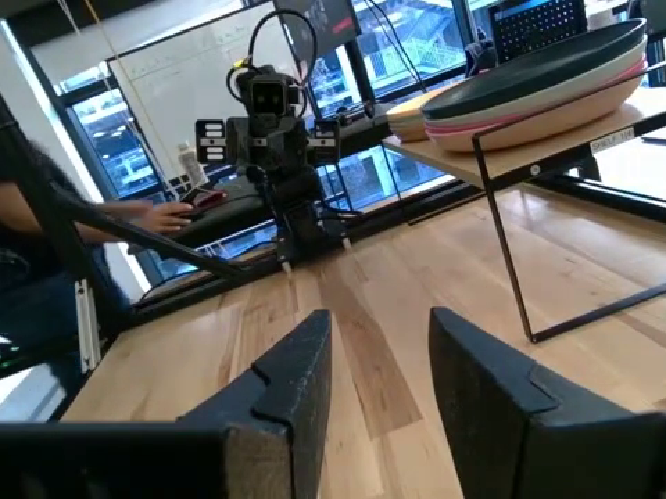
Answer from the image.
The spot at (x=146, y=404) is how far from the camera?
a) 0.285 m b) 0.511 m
b
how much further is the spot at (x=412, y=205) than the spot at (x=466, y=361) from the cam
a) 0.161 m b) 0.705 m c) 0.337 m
b
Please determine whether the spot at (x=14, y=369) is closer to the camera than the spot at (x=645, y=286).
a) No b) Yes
a
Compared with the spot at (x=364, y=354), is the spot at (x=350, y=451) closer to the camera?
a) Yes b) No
a
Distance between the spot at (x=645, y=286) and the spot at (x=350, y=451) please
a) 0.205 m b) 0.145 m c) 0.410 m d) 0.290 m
d
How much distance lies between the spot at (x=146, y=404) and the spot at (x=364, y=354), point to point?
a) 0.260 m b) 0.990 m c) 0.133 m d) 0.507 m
a
